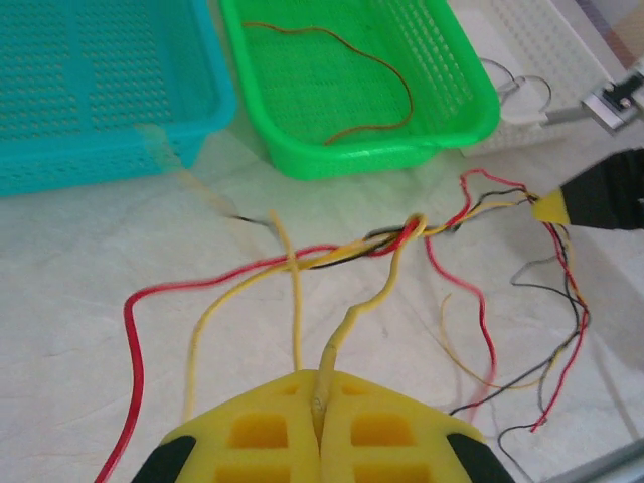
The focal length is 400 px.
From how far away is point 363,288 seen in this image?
0.394m

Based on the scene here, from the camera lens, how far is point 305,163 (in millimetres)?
377

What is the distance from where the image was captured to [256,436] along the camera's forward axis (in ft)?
0.238

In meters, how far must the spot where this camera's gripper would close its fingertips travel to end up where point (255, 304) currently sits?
0.278

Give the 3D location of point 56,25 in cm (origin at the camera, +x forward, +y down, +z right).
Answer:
(43.8, -24.3, -29.1)

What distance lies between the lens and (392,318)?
388 millimetres

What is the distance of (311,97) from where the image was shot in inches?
18.80

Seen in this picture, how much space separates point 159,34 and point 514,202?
0.476 m

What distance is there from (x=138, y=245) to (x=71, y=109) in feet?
0.555

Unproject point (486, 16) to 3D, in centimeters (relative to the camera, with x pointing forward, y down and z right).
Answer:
(63.5, -36.7, 27.6)

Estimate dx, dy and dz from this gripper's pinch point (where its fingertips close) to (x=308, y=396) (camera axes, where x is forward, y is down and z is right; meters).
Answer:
(-0.016, -0.005, -0.002)

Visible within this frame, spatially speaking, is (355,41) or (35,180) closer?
(35,180)

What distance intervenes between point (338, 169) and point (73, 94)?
0.288m

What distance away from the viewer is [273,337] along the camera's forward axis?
35.5cm

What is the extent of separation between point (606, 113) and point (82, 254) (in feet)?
1.524

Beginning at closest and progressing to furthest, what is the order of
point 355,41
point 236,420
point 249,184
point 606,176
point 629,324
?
point 236,420
point 606,176
point 249,184
point 629,324
point 355,41

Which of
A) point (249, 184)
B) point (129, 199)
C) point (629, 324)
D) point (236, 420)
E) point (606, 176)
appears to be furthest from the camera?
point (629, 324)

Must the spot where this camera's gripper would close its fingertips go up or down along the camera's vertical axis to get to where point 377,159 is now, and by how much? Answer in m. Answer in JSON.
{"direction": "up", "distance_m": 0.119}

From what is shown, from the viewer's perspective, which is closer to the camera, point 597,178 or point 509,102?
point 597,178

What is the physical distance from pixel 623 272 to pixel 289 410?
1.830 feet

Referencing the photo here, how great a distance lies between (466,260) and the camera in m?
0.436

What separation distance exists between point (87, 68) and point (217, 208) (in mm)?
218

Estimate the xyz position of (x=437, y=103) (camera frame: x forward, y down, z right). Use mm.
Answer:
(470, -167, 144)

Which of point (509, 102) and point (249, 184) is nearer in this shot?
point (249, 184)

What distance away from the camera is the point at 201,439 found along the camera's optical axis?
63 millimetres

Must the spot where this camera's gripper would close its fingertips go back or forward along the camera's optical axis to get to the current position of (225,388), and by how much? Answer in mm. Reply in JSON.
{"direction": "forward", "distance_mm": 236}

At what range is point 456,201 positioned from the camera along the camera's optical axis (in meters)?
0.466
